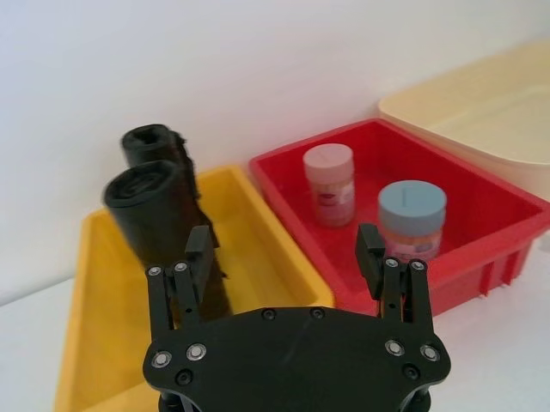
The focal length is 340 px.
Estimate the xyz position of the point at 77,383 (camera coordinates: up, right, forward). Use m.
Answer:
(-0.113, -0.126, 0.214)

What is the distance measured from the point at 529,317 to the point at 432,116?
0.37 metres

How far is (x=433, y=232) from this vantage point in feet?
0.87

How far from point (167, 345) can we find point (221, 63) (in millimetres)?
331

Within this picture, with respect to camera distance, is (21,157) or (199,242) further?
(21,157)

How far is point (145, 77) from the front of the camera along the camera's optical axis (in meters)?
0.34

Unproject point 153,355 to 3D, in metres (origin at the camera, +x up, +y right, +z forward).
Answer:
(-0.046, -0.038, 0.104)

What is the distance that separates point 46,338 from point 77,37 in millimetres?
293

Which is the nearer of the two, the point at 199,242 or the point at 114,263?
the point at 199,242

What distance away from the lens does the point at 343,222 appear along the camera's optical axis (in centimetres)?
37.7

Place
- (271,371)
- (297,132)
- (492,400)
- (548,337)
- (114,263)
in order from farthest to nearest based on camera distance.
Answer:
(297,132) → (114,263) → (548,337) → (492,400) → (271,371)

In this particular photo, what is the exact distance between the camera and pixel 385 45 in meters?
0.45

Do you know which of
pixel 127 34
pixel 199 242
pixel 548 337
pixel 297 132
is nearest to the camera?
pixel 199 242

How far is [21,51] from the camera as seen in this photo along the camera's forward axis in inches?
11.28

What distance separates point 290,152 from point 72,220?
258mm

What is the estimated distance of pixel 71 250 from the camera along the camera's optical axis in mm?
387

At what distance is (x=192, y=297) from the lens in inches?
5.47

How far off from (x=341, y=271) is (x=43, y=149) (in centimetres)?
31.2

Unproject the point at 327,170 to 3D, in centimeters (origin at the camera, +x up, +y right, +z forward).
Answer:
(3.6, 5.3, 33.7)

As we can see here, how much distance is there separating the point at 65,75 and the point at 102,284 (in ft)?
0.65

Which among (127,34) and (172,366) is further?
(127,34)

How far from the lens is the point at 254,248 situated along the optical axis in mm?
378

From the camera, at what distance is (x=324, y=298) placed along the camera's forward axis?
0.23 m
